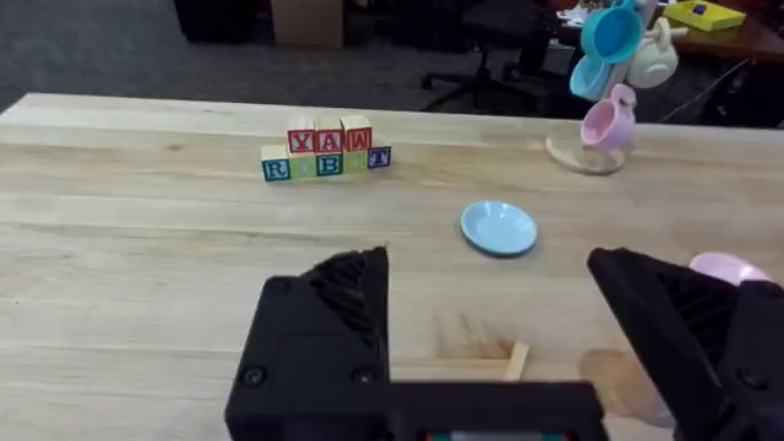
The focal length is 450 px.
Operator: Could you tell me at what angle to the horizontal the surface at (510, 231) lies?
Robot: About 6°.
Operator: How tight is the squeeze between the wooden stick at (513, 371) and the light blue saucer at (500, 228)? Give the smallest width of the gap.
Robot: About 10.2 cm.
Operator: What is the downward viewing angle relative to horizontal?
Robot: About 42°.
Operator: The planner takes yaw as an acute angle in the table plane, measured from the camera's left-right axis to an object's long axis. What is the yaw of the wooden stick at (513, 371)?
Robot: About 63°.
